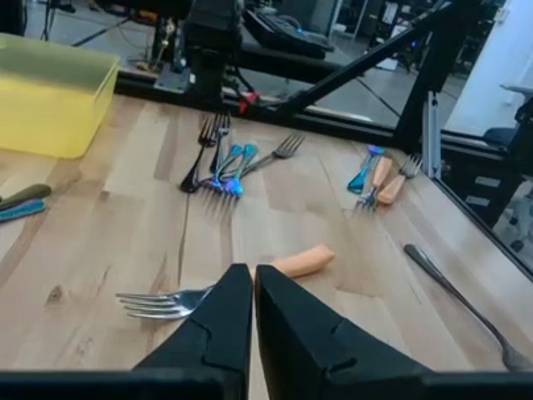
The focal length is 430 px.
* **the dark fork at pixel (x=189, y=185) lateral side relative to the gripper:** left
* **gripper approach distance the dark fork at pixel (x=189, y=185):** 35.5 cm
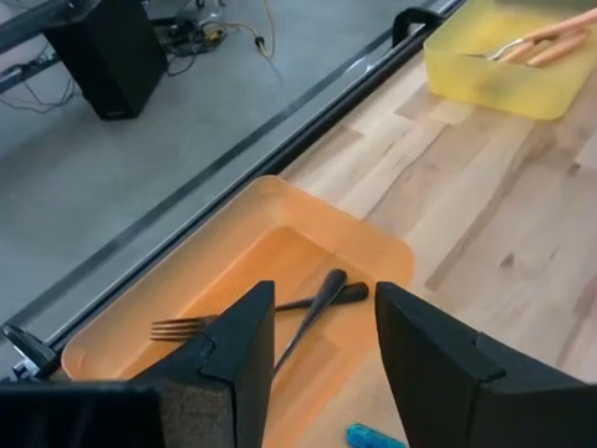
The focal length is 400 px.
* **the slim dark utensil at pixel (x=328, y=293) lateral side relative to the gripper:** right
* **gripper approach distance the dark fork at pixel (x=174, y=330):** 23.8 cm
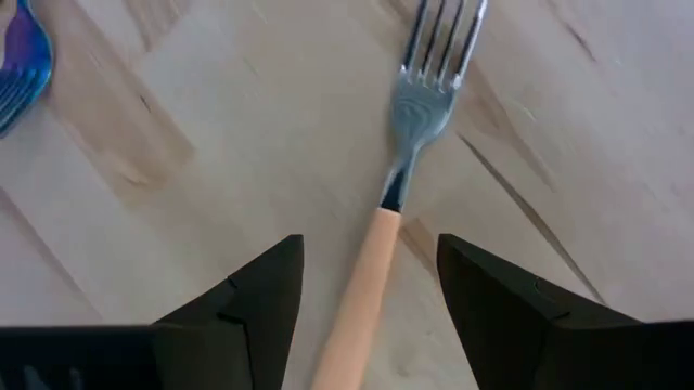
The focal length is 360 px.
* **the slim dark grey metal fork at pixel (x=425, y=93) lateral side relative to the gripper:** right
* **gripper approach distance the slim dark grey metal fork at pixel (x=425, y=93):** 5.1 cm
